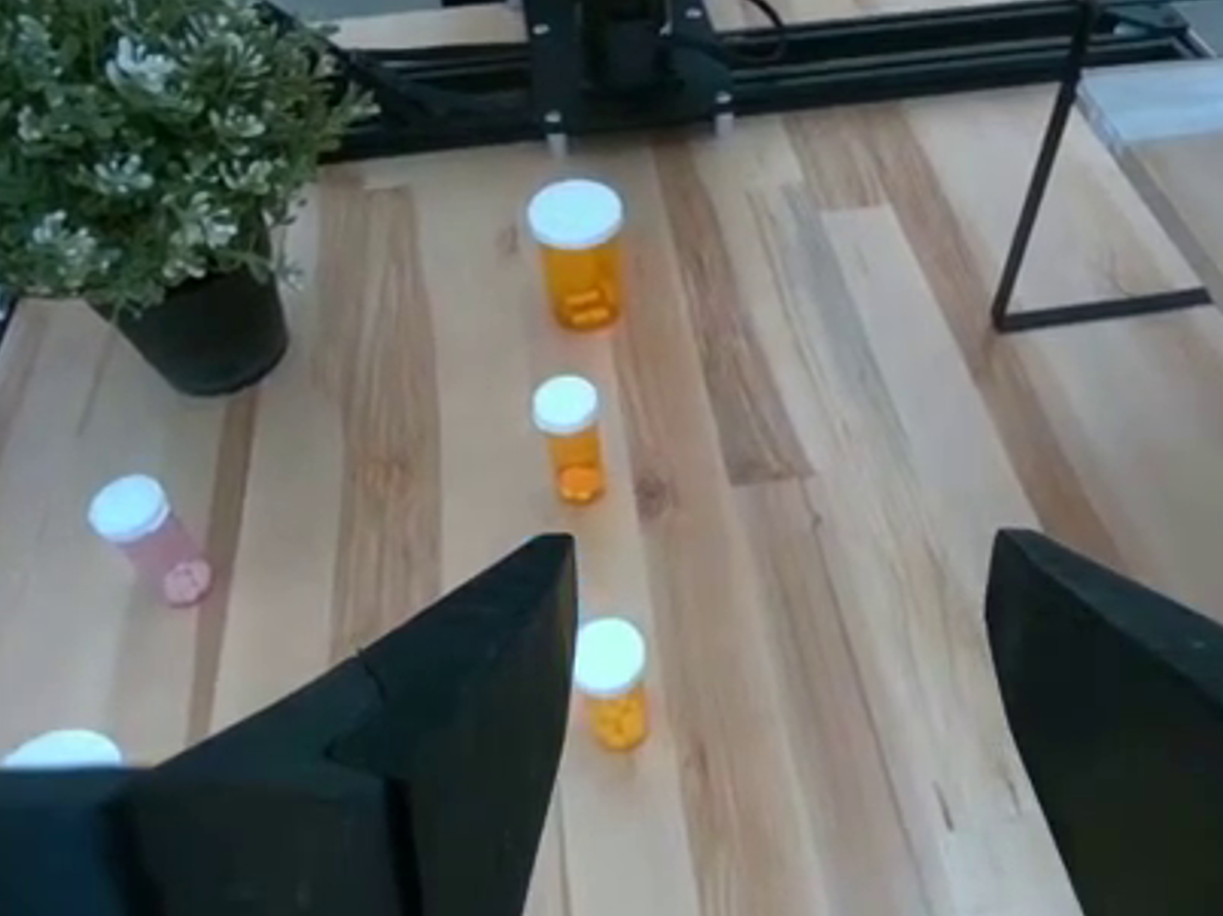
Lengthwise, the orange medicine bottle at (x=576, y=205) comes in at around 7.5cm.
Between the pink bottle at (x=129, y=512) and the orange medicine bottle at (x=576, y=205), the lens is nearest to the pink bottle.
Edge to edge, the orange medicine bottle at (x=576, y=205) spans 3.8cm.
